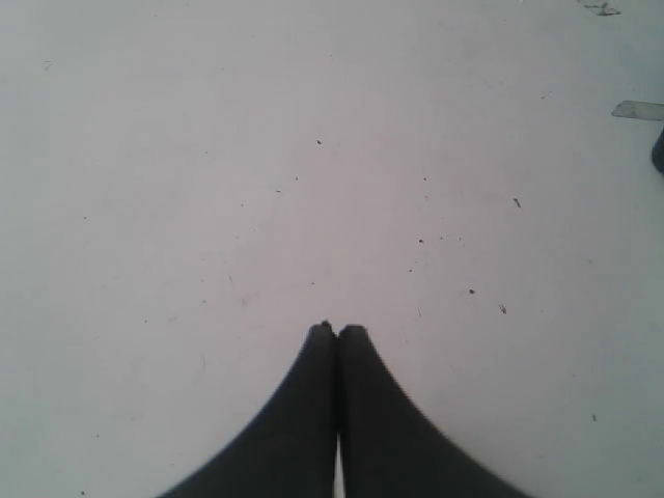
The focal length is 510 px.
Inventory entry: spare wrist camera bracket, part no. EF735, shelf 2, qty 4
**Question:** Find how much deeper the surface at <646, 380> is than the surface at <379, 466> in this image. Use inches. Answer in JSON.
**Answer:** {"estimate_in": 7.0}

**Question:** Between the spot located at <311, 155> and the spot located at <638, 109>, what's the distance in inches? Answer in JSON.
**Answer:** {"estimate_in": 9.8}

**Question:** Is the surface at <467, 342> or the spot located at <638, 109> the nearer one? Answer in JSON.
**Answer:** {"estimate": "surface at <467, 342>"}

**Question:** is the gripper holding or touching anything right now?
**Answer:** No, there's nothing visible between or against the dark fingers.

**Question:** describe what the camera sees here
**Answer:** A pale, greyish-pink surface scattered with small dark specks, with two dark gripper fingers at the bottom and a grey strip and part of a dark object at the right edge.

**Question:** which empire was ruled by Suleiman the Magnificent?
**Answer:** The Ottoman Empire

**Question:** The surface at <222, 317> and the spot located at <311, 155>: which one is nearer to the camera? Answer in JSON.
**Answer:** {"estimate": "surface at <222, 317>"}

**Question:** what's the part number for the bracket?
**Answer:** EF735

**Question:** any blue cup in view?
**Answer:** No, there's no blue cup in the picture.

